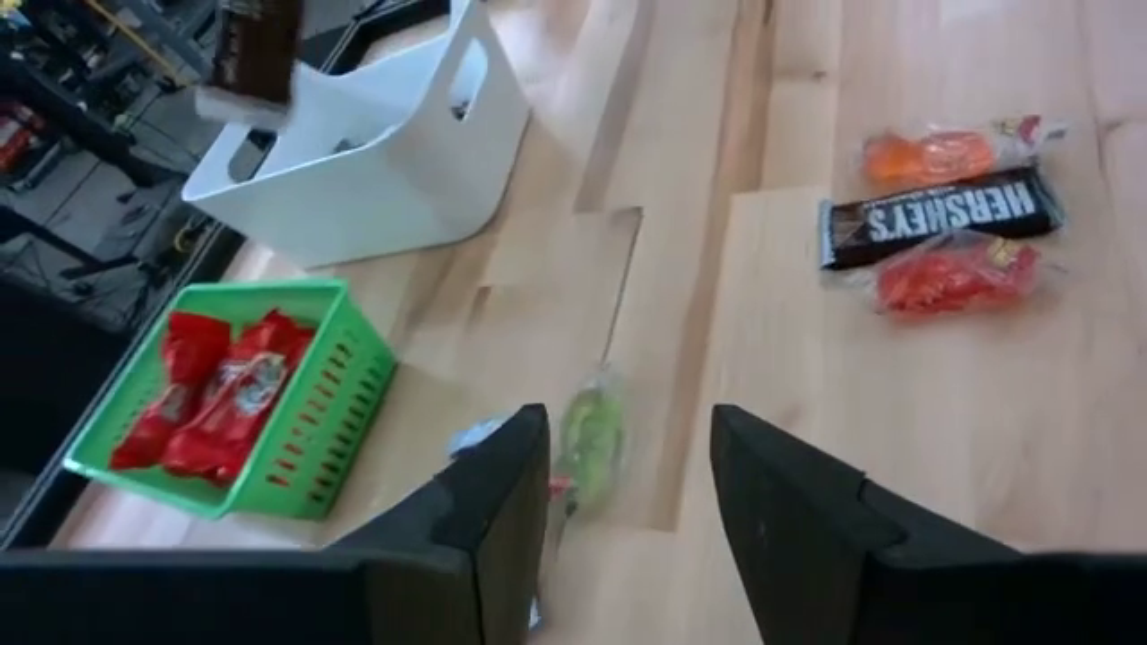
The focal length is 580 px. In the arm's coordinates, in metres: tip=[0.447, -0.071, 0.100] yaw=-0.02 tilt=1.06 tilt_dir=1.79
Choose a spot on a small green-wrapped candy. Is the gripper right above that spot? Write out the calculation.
Small green-wrapped candy: pixel (588, 430)
Spot straight below the gripper: (737, 572)
Offset right in the picture ≈ -0.050 m
Offset up in the picture ≈ 0.060 m
Picture right, in the arm's axes = (cos(yaw), sin(yaw)) = (cos(-0.02), sin(-0.02)) = (1.000, -0.020)
Picture up, in the arm's axes = (-sin(yaw), cos(yaw)) = (0.020, 1.000)
Move = offset right × picture right + offset up × picture up = -0.050 × (1.000, -0.020) + 0.060 × (0.020, 1.000) = (-0.049, 0.061) m
Target = tip + move = (0.447, -0.071) + (-0.049, 0.061) = (0.398, -0.010) m
Length of the move = √((-0.049)² + 0.061²) = 0.078 m
Lined up (within 0.02 m)? 0.078 ≥ 0.02, so no
